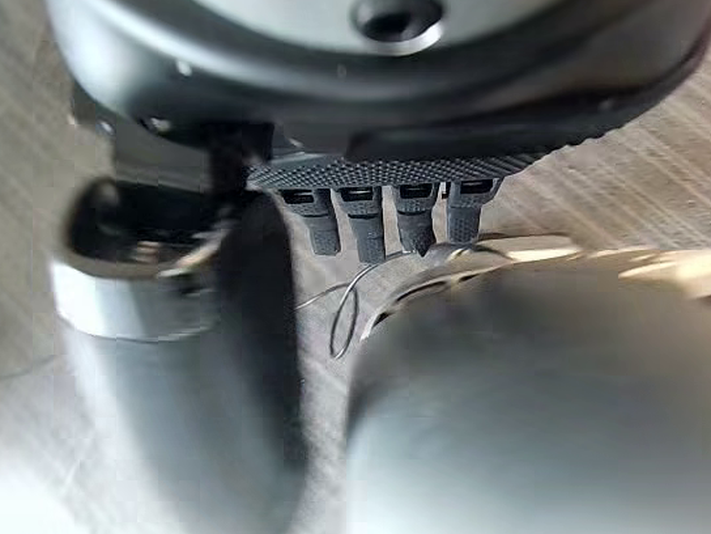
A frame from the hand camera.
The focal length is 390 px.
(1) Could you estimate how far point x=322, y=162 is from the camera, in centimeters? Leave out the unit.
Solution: 7.2
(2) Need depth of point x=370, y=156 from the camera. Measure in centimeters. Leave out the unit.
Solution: 7.0
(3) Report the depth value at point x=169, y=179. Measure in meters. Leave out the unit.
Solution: 0.058
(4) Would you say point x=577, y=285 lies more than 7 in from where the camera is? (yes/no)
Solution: No.
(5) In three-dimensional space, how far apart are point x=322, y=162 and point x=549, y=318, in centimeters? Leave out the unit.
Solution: 9.3
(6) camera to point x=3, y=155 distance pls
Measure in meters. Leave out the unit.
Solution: 0.989
